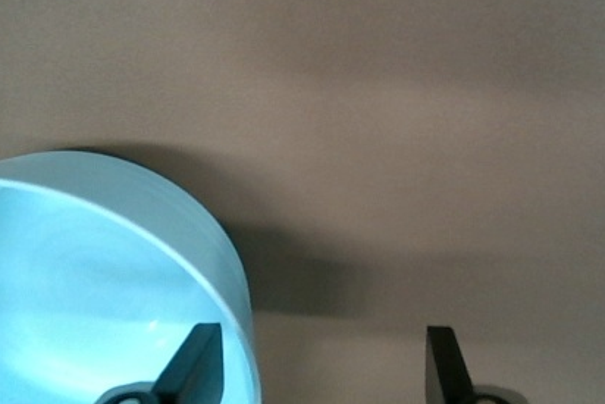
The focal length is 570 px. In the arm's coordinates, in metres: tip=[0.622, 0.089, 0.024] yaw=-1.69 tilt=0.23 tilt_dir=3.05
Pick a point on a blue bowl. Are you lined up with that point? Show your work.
Blue bowl: pixel (40, 278)
Spot straight below the gripper: (330, 302)
Error right in the image ≈ -0.092 m
Error up in the image ≈ 0.012 m
Image right, in the arm's axes = (cos(yaw), sin(yaw)) = (cos(-1.69), sin(-1.69)) = (-0.119, -0.993)
Image up, in the arm's axes = (-sin(yaw), cos(yaw)) = (0.993, -0.119)
Move = error right × image right + error up × image up = -0.092 × (-0.119, -0.993) + 0.012 × (0.993, -0.119) = (0.023, 0.090) m
Goal = tip + move = (0.622, 0.089) + (0.023, 0.090) = (0.645, 0.179) m
Distance to move = √(0.023² + 0.090²) = 0.093 m
Lined up (within 0.02 m)? 0.093 ≥ 0.02, so no
